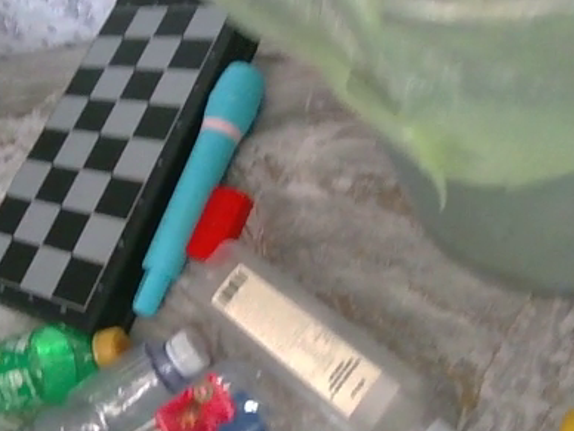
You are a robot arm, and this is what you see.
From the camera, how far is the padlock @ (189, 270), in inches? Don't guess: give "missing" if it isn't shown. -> missing
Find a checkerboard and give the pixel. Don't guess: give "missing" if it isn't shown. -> (102, 163)
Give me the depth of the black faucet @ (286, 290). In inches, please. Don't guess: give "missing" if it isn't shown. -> missing
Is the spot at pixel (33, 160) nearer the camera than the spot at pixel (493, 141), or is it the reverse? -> The spot at pixel (493, 141) is closest.
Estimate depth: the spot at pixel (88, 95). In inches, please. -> Depth: 22.7 in.
